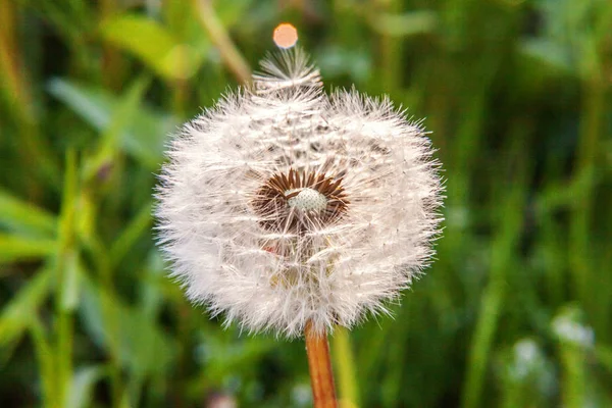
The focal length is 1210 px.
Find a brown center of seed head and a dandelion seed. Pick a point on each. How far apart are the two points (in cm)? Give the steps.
Brown center of seed head: at (299, 201), depth ≈ 19.0 cm
Dandelion seed: at (298, 203), depth ≈ 19.0 cm
Gap in the image plane ≈ 0.0 cm
Depth gap = 19.0 - 19.0 = 0.0 cm
Distance = √(gap in the image plane² + depth gap²) = √(0.0² + 0.0²) = 0.0 cm
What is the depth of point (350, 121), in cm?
20.0
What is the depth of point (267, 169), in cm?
19.7
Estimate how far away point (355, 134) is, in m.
0.20
